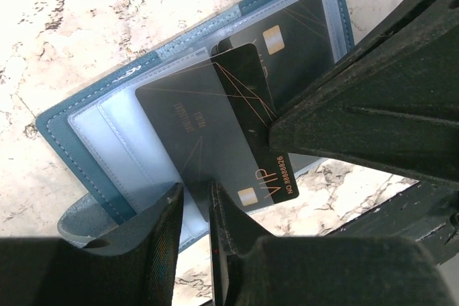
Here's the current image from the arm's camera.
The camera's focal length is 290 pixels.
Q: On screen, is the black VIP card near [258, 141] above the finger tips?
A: Yes.
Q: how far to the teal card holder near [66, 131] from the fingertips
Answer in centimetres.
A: Approximately 6.6 cm.
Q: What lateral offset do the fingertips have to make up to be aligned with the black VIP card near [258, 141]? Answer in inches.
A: Around 1.2 in right.
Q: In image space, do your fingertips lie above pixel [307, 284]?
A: Yes.
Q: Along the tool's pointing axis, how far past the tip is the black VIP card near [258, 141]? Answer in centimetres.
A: The black VIP card near [258, 141]: 1.1 cm.
